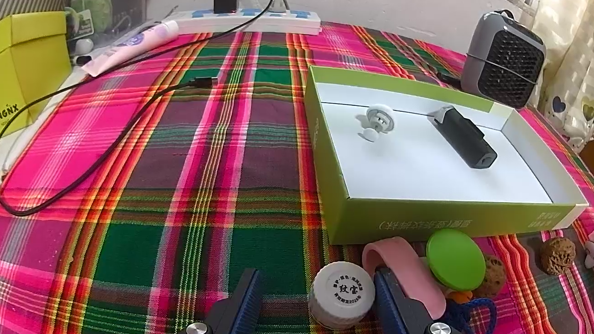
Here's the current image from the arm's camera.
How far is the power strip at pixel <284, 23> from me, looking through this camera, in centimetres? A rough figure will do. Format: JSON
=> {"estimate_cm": 36}
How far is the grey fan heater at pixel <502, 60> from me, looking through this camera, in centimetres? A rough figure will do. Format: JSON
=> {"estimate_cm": 27}
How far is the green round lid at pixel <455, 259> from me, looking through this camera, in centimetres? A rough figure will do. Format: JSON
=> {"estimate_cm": 12}
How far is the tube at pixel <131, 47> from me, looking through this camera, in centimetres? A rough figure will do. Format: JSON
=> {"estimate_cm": 25}
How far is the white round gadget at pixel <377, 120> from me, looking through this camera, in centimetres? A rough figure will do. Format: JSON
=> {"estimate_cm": 20}
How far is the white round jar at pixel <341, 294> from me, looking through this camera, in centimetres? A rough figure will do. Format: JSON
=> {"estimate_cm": 11}
